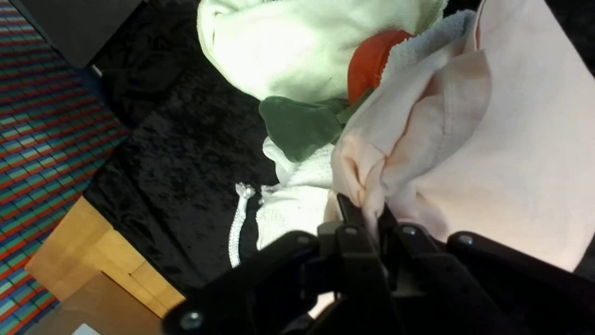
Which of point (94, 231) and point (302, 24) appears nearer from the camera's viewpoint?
point (302, 24)

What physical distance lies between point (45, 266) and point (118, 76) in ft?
3.15

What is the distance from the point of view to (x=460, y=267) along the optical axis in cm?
9.9

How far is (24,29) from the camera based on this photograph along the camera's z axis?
1204 millimetres

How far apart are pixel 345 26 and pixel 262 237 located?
0.789ft

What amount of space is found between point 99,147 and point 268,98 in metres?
1.11

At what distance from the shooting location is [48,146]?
104.6 cm

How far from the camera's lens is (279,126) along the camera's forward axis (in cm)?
30.5

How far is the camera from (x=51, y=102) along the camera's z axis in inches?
44.99

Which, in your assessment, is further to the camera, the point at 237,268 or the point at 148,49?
the point at 148,49

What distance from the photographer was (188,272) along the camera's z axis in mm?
540

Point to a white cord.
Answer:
(237,228)

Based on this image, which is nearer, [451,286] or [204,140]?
[451,286]

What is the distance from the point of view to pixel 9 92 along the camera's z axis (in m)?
1.05

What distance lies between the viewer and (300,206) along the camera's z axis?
35.0cm

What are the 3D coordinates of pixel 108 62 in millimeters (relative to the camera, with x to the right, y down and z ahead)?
(-764, -430, 1369)

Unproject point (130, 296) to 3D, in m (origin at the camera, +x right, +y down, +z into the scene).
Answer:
(-0.299, 0.224, 0.605)

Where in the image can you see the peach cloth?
[520, 149]

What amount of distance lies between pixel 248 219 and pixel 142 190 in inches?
6.58
